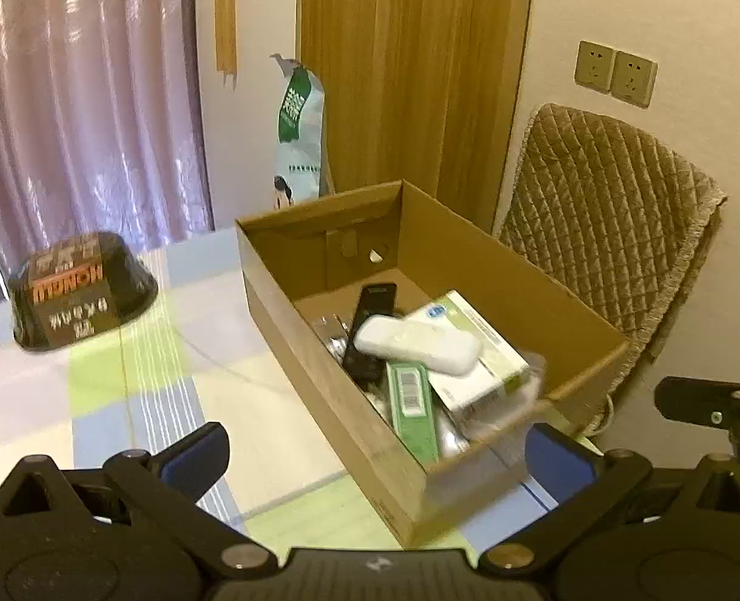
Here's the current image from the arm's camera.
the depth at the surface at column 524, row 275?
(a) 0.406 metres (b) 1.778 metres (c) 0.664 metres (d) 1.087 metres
a
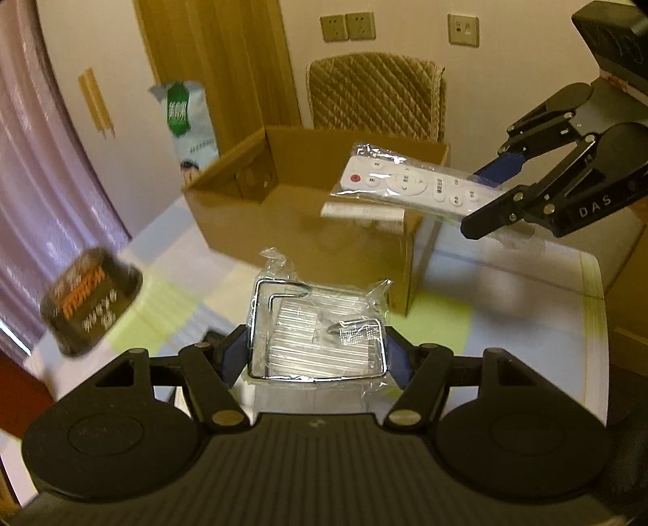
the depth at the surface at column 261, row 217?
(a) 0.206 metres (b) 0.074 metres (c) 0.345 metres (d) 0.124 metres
c
